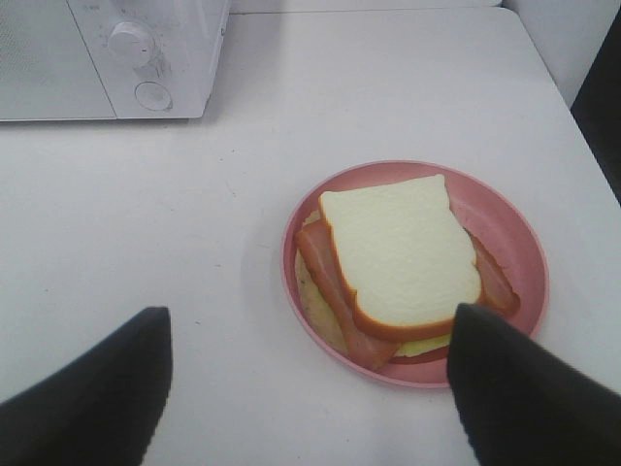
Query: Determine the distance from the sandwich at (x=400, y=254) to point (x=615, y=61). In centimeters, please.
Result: Roughly 37.7 centimeters.
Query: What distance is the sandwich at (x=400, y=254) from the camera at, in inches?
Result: Maybe 14.3 inches.
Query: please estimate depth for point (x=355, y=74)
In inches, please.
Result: The camera is 23.5 inches from point (x=355, y=74).
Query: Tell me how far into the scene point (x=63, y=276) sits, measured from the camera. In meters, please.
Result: Roughly 0.418 meters from the viewpoint.
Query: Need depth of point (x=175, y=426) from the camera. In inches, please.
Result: The camera is 13.4 inches from point (x=175, y=426).
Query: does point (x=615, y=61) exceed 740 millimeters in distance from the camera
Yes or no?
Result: no
